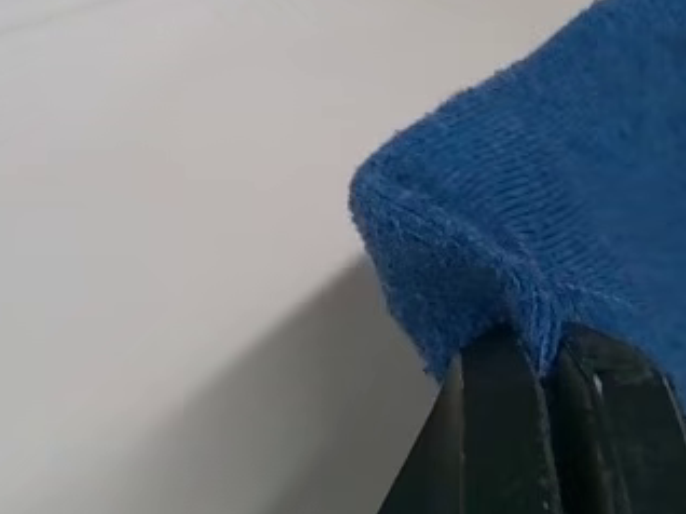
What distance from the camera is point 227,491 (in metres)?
0.169

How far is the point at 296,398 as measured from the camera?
7.32 inches

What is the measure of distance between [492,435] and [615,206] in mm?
73

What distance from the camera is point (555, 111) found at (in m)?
0.126

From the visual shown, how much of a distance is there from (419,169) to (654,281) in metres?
0.056

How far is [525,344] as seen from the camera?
0.085 metres

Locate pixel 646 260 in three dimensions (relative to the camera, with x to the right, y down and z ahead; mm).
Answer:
(50, 0, 137)

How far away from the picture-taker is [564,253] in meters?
0.115

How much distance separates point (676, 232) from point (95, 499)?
11.6 centimetres

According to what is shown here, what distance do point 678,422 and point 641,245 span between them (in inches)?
2.86

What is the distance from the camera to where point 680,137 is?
0.498ft

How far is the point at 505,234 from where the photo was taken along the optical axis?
0.106 metres

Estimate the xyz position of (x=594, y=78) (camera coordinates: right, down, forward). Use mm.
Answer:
(41, -29, 136)

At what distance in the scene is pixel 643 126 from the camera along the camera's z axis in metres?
0.143

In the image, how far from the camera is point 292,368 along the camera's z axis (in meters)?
0.191

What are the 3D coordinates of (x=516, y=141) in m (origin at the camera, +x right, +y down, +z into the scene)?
(0.024, -0.016, 0.117)
